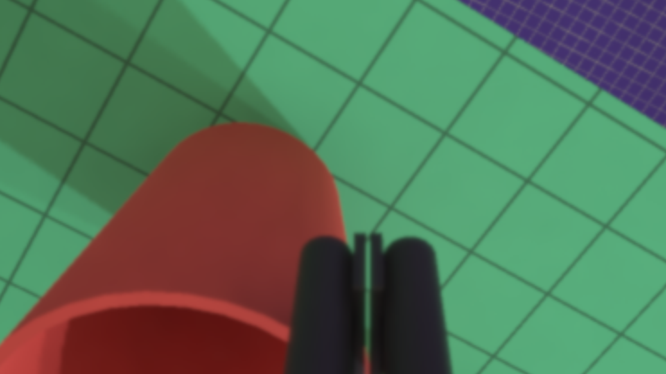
How far away from the fingertips is the cup in centimeters?
11.1 centimeters

How far away from the fingertips is point column 284, row 297 in centimeters?
2.1 centimeters

